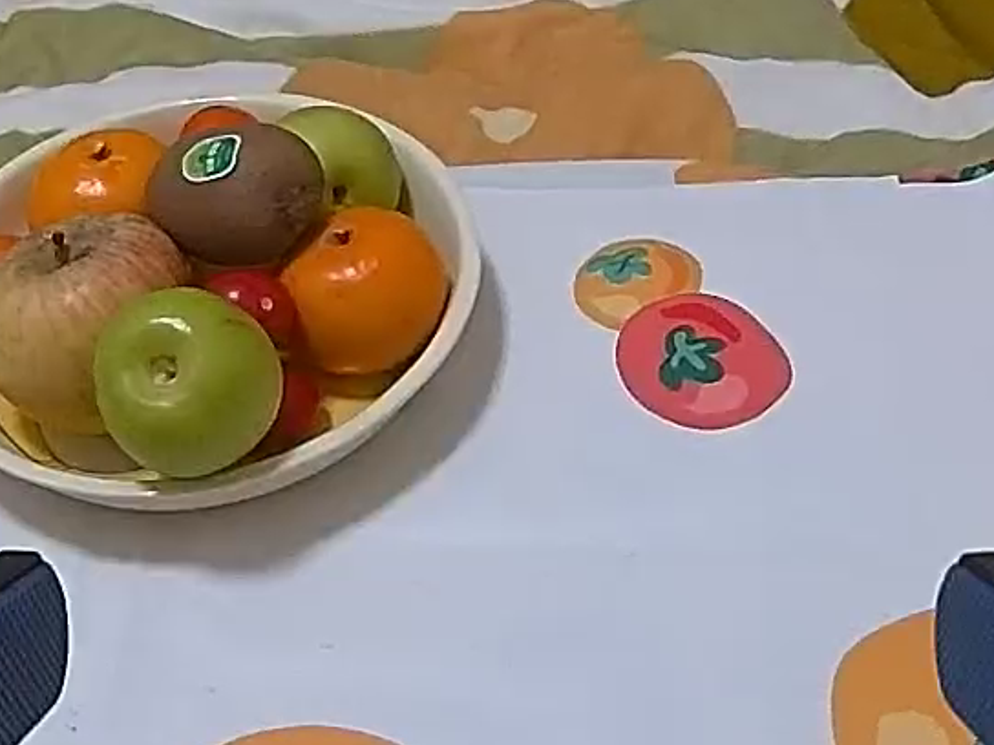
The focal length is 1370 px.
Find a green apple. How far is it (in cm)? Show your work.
Pixel: (190, 377)
Edges: (116, 312), (253, 449)
Span in pixels = sqrt((253 - 116)^2 + (449 - 312)^2) = 194 px
Real span: about 5.4 cm
Depth = focal length * real span / span in pixels = 1370 * 5.4 / 194 = 38.1 cm
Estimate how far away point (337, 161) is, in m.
0.472
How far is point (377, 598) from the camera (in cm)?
39.5
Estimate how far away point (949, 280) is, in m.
0.487
